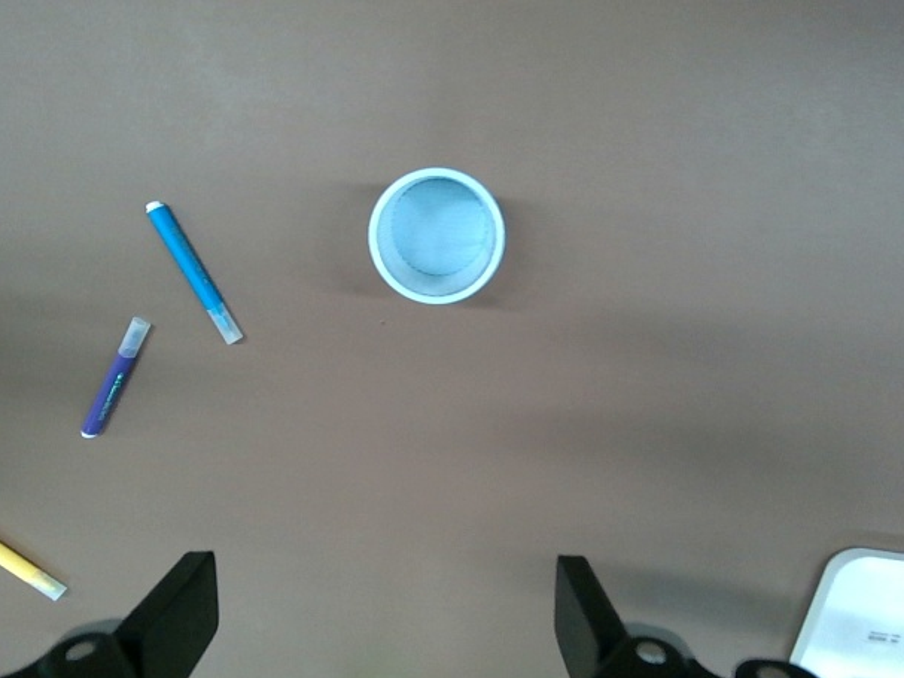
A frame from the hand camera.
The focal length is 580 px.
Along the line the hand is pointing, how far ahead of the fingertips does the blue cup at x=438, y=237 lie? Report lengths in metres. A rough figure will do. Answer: It's 0.33 metres.
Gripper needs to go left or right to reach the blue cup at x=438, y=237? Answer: Right for the blue cup at x=438, y=237.
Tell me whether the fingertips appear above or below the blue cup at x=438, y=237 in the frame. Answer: The fingertips appear below the blue cup at x=438, y=237 in the frame.
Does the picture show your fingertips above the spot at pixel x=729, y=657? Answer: Yes.
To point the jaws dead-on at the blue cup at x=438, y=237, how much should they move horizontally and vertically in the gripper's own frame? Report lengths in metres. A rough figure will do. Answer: You'd move 0.02 metres to the right and 0.12 metres up.
